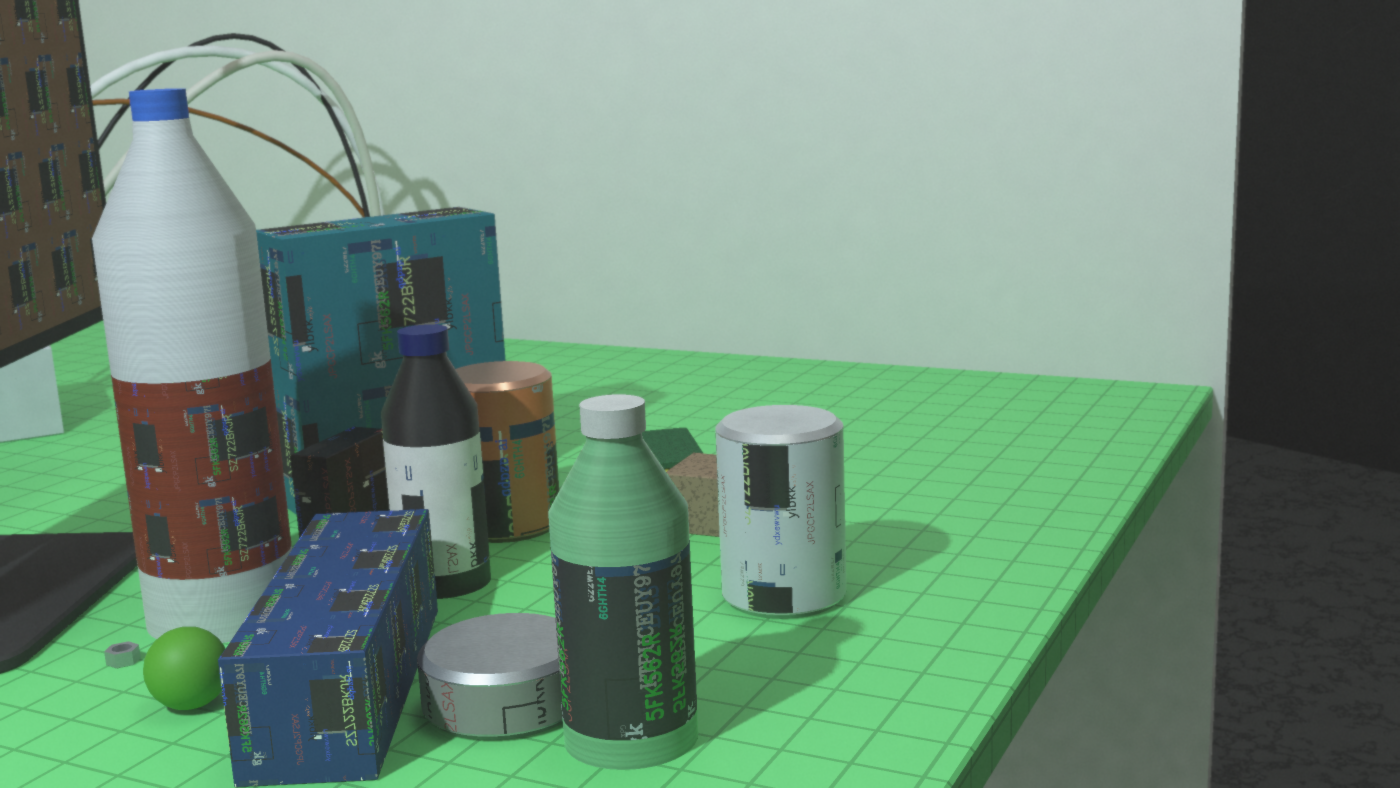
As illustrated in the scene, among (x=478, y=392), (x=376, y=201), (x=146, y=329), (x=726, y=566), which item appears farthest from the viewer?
(x=376, y=201)

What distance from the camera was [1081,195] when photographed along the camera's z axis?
53.62 inches

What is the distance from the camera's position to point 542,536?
103.7 centimetres

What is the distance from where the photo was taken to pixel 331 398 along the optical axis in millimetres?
1066

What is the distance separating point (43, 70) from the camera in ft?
3.50

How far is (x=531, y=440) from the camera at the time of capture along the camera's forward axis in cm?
101.6

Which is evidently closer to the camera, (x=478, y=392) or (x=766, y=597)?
(x=766, y=597)

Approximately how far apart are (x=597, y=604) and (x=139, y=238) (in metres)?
0.34

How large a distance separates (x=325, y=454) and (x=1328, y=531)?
311.1cm

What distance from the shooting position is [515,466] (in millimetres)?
1013

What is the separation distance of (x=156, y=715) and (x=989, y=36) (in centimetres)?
92.4

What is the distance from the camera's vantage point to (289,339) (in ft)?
3.44

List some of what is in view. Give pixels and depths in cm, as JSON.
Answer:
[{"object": "ball", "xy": [184, 668], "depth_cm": 77.5}, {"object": "can", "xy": [781, 510], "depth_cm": 86.1}]

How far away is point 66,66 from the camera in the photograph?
1100mm

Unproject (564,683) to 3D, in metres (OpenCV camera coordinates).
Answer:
(-0.064, 0.137, 0.723)

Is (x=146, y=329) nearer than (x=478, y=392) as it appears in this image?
Yes

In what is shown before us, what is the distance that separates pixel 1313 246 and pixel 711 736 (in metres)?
3.70

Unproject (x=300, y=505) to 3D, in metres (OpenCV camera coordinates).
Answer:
(-0.257, 0.072, 0.986)
